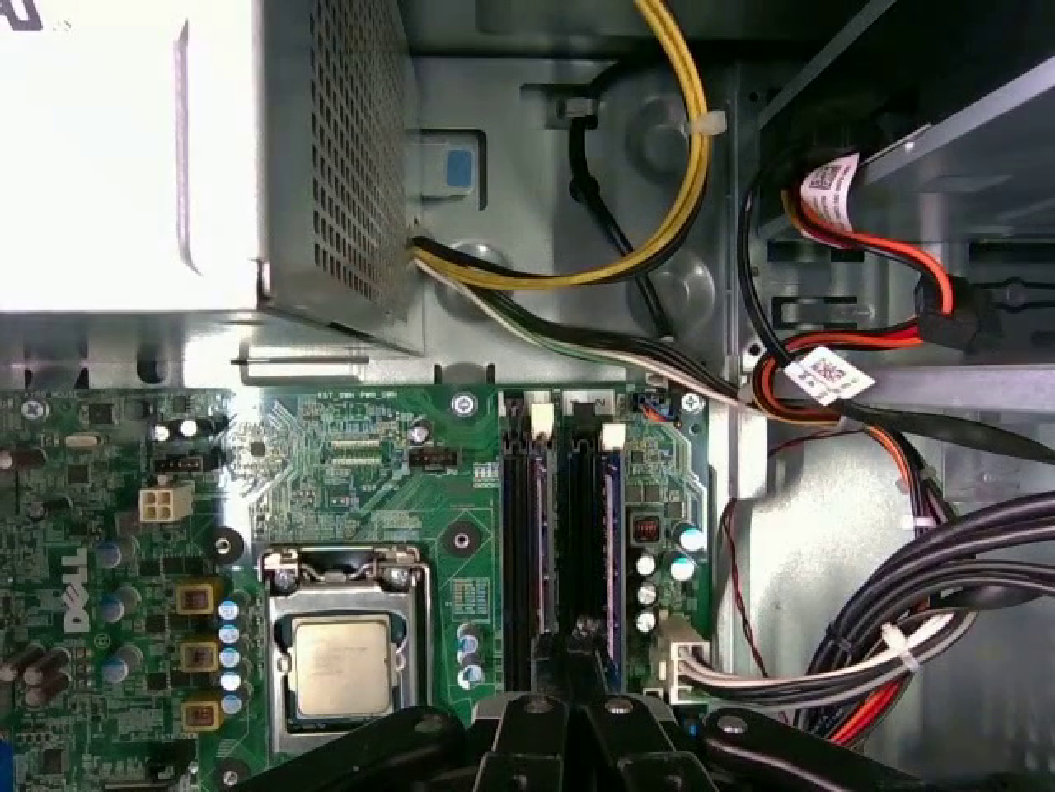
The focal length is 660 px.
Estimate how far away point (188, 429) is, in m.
0.194
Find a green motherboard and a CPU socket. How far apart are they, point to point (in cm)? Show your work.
Green motherboard: pixel (248, 573), depth ≈ 20.5 cm
CPU socket: pixel (350, 609), depth ≈ 20.3 cm
Offset in the image plane ≈ 3.5 cm
Depth offset = 20.5 - 20.3 = 0.2 cm
Distance = √(offset in the image plane² + depth offset²) = √(3.5² + 0.2²) = 3.5 cm
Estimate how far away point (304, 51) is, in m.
0.081
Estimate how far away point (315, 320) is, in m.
0.086
